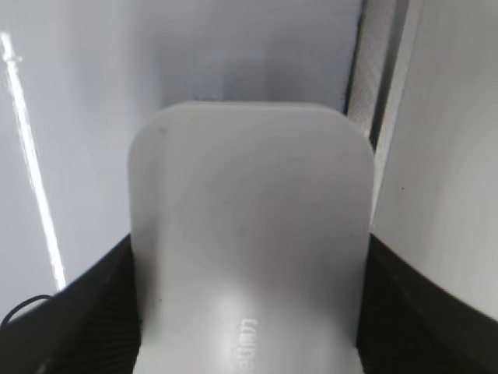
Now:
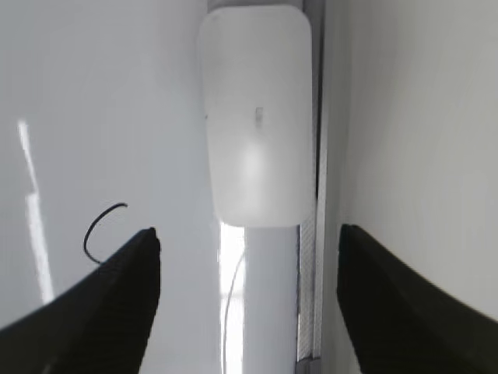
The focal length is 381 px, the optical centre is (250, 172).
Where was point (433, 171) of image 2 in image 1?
out of view
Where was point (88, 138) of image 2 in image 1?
out of view
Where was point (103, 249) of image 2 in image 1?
hidden
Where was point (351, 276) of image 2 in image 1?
on the gripper
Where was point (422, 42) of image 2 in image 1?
out of view
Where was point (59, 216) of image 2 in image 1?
out of view
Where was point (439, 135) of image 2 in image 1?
out of view
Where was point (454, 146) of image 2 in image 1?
out of view
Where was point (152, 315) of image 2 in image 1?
on the gripper
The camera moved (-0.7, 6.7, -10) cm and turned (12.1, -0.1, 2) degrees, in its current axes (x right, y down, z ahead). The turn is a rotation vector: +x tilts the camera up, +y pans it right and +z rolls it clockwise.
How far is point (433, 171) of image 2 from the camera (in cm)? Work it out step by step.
In image 1: out of view, so can't triangulate
Depth by eye ≈ 25.4 cm
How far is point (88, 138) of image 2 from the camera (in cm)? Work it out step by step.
In image 1: out of view, so can't triangulate
Depth by eye ≈ 25.4 cm
